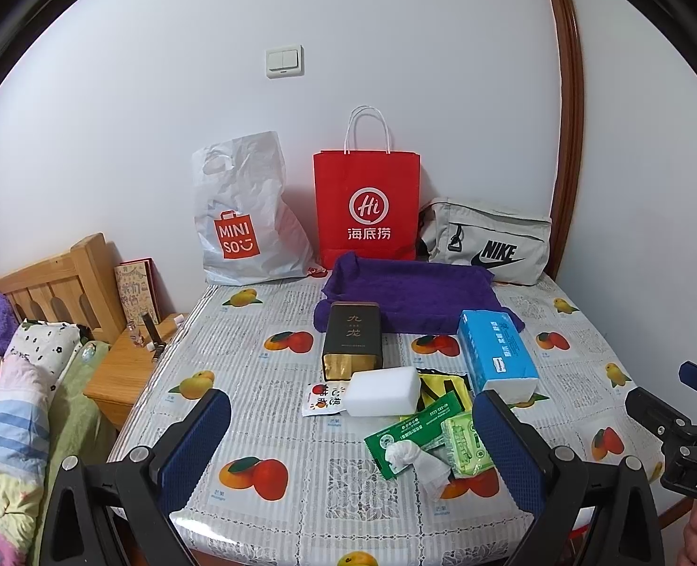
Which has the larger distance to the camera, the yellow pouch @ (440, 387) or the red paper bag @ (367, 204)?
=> It would be the red paper bag.
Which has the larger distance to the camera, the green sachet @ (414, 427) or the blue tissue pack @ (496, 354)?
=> It would be the blue tissue pack.
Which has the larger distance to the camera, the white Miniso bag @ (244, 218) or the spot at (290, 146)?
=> It would be the spot at (290, 146).
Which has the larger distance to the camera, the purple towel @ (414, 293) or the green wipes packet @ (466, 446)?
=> It would be the purple towel.
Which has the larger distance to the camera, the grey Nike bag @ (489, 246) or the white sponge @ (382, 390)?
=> It would be the grey Nike bag.
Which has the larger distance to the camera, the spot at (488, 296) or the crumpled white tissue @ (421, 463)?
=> It would be the spot at (488, 296).
